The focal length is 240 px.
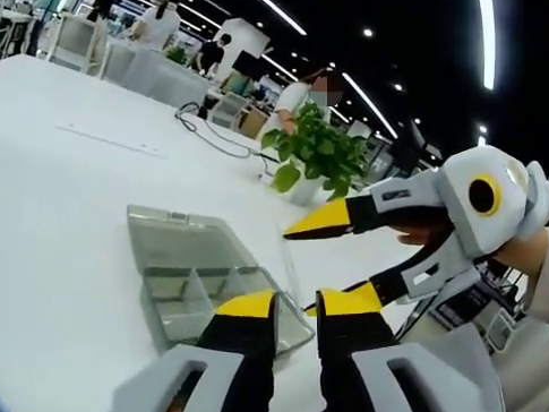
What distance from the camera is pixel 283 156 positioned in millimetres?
715

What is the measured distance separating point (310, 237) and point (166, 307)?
0.577ft

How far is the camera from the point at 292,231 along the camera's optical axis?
16.1 centimetres

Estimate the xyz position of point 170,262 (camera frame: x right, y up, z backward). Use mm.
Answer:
(-118, -64, -247)

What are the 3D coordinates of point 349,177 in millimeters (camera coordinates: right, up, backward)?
(222, 85, -685)

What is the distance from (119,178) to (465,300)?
11.038ft

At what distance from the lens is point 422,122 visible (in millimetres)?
4458

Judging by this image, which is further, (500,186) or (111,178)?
(111,178)

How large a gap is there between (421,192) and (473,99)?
4239mm

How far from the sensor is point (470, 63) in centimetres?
198.3

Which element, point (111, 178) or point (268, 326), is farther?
point (111, 178)

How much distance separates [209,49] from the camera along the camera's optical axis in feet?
10.04

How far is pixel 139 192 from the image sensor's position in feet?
1.17

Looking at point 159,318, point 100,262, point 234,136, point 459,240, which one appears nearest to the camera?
point 459,240

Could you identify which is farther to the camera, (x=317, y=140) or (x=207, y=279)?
(x=317, y=140)

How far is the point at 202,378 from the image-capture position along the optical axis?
4.9 centimetres

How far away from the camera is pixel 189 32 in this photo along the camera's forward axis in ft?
15.40

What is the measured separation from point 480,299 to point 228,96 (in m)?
4.04

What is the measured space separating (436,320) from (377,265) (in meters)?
2.67

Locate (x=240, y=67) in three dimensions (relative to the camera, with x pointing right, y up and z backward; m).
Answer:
(-0.603, 2.250, -3.423)

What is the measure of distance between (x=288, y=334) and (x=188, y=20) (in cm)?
683.5

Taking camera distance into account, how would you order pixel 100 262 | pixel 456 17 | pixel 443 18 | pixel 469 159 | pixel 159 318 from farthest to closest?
pixel 443 18, pixel 456 17, pixel 100 262, pixel 159 318, pixel 469 159

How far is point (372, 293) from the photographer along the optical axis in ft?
0.45
